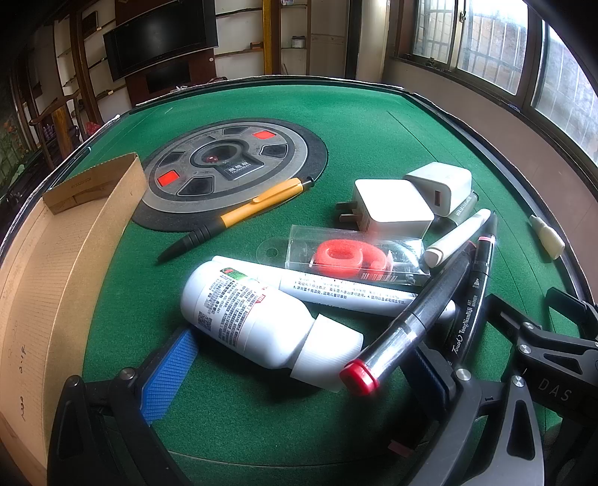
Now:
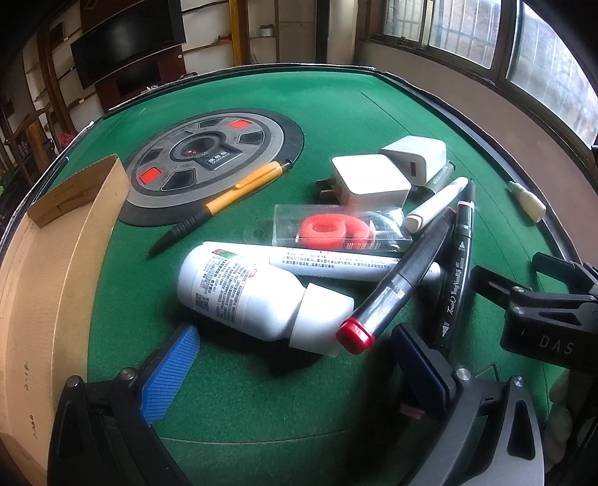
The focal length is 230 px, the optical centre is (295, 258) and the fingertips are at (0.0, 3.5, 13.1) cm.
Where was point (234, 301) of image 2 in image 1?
[237, 325]
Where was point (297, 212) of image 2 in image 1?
[314, 234]
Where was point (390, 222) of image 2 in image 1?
[409, 253]
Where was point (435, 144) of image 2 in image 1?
[461, 174]
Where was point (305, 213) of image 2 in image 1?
[322, 236]
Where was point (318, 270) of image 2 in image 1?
[330, 299]
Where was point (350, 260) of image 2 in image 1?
[364, 291]
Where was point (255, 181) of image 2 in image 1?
[274, 197]
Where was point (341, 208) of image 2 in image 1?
[360, 235]
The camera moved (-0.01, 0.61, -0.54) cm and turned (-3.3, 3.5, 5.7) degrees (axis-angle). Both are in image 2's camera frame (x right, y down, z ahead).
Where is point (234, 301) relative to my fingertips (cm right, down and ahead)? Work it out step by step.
In image 1: (237, 325)
Lens distortion: too large to triangulate
Estimated depth ≈ 8.8 cm
Right of the camera = (x - centre x) * depth / focal length = (234 - 295) * 8.8 / 230 = -2.3 cm
Down from the camera = (y - centre y) * depth / focal length = (301 - 258) * 8.8 / 230 = 1.6 cm
Offset = (right, down, depth) - fingertips = (-2.3, 1.6, 8.8) - (0.0, 3.5, 13.1) = (-2.3, -1.9, -4.3) cm
Between the fingers? no
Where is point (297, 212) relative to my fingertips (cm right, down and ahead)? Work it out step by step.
In image 1: (314, 234)
Lens distortion: small
With the camera's turn undone = (314, 234) rotated by (3.3, -3.5, -5.7) degrees = (297, 220)
Shift in y = 220 - 212 = 8 px, too small to triangulate
Estimated depth ≈ 13.9 cm
Right of the camera = (x - centre x) * depth / focal length = (297 - 295) * 13.9 / 230 = 0.1 cm
Down from the camera = (y - centre y) * depth / focal length = (212 - 258) * 13.9 / 230 = -2.8 cm
Offset = (right, down, depth) - fingertips = (0.1, -2.8, 13.9) - (0.0, 3.5, 13.1) = (0.1, -6.3, 0.8) cm
Between the fingers? no
